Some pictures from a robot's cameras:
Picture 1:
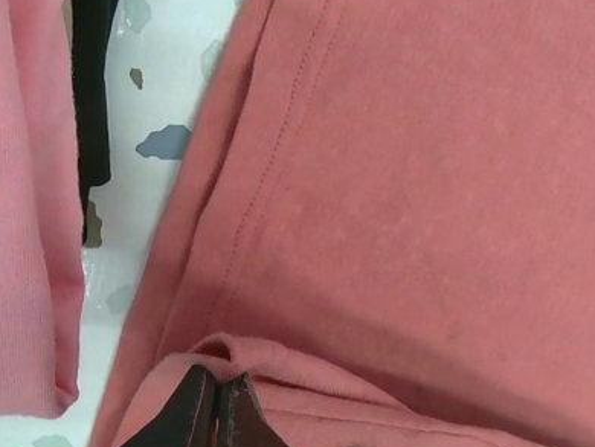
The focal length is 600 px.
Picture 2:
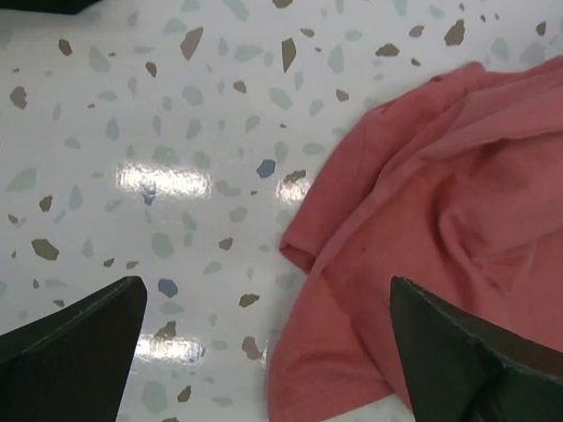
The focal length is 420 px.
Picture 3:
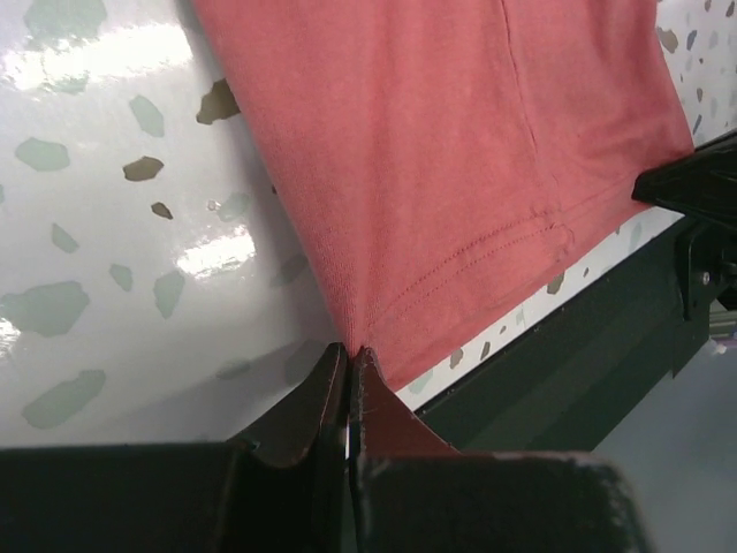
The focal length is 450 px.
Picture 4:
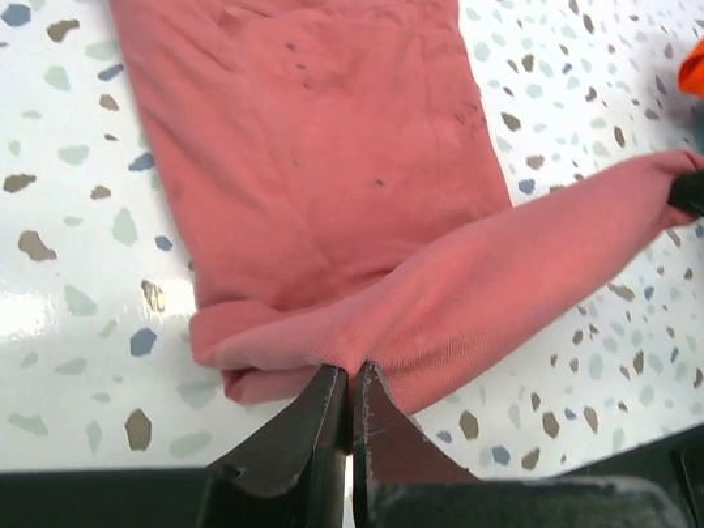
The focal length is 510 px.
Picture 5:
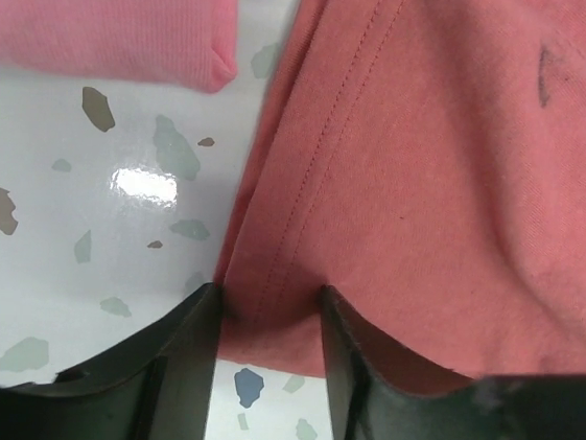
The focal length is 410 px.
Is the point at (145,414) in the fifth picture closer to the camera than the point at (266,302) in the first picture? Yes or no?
yes
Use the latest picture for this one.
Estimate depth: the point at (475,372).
6.8 in
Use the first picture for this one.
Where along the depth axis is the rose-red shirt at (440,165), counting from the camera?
8.3 in
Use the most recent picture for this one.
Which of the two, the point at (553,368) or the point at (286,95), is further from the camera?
the point at (553,368)
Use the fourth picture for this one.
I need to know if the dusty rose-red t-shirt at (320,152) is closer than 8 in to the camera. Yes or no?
no
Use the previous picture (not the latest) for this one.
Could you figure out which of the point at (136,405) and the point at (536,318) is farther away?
the point at (136,405)
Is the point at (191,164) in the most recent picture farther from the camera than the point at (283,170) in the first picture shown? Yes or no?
no
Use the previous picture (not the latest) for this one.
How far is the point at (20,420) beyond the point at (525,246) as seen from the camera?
2.6 in
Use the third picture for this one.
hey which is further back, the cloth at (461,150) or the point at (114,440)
the cloth at (461,150)
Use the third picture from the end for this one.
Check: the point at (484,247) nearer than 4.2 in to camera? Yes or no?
no
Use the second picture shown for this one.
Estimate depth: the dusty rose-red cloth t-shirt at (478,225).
10.2 in
